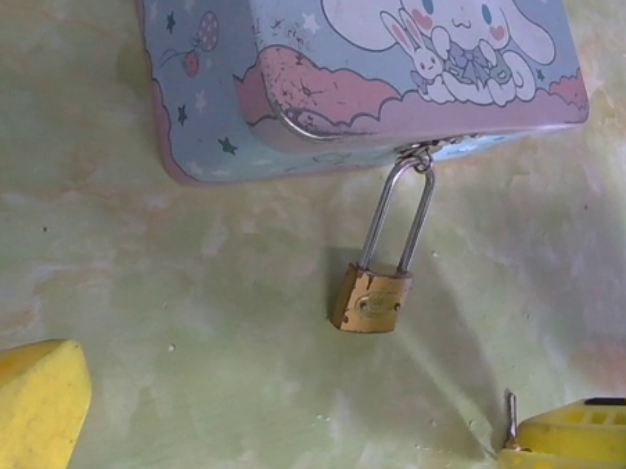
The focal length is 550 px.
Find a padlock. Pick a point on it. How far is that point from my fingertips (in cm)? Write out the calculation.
Where the fingertips would meet: pixel (356, 335), depth: about 9.5 cm
Padlock: pixel (373, 291), depth: about 21.2 cm
Ahead = object depth - fingertip depth = 21.2 - 9.5 = 11.7 cm
Right of the fingertips: about 0.8 cm
Down from the fingertips: about 1.9 cm
Total distance = sqrt(ahead^2 + right^2 + down^2) = sqrt(11.7^2 + 0.8^2 + 1.9^2) = 11.9 cm
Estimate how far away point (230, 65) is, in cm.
14.8
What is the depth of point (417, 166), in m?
0.214
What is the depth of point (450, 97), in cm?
18.0
